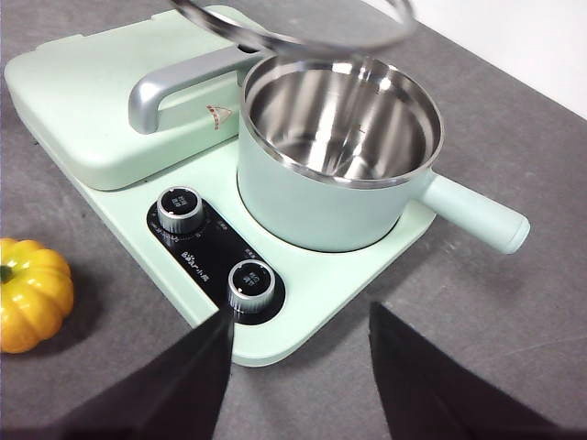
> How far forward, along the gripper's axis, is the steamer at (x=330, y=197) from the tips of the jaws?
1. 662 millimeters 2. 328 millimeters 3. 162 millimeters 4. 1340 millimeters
3.
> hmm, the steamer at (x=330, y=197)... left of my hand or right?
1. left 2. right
2.
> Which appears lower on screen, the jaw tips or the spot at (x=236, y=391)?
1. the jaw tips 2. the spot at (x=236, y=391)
2.
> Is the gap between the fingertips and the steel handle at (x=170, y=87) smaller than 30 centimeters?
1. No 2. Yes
2.
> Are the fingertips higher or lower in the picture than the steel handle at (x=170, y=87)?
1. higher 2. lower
2.
